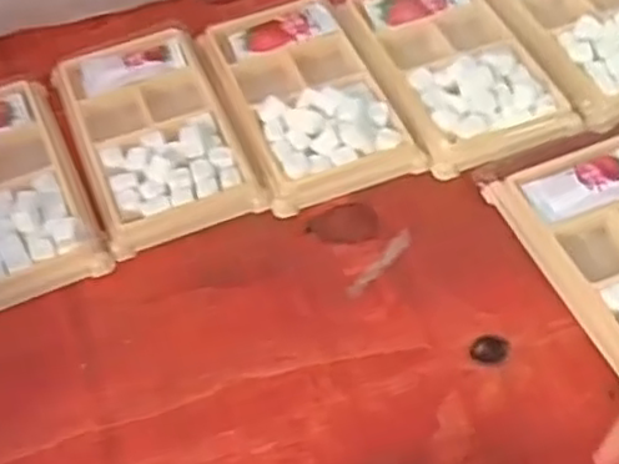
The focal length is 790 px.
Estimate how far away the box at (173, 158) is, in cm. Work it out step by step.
Edges: (126, 41), (192, 232)
True size: about 10.3 cm
Size in the image = sqrt((192 - 126)^2 + (232 - 41)^2) = 202 px
Depth = focal length * true size / size in the image = 790 * 10.3 / 202 = 40.3 cm
